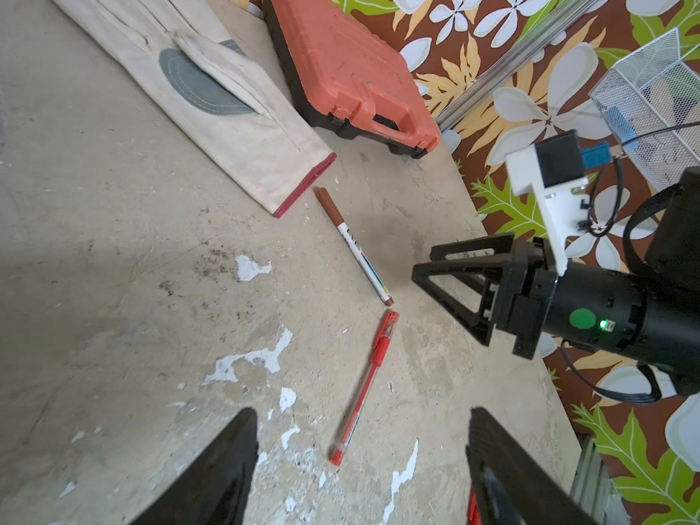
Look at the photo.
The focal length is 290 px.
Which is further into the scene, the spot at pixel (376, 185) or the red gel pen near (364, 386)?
The spot at pixel (376, 185).
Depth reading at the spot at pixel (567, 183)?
192 millimeters.
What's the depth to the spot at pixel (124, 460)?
155 millimeters.
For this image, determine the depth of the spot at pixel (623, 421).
526 millimeters.
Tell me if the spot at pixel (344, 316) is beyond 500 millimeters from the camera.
No.
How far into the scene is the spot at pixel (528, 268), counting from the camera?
206 millimeters.
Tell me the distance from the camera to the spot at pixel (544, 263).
207 millimeters.
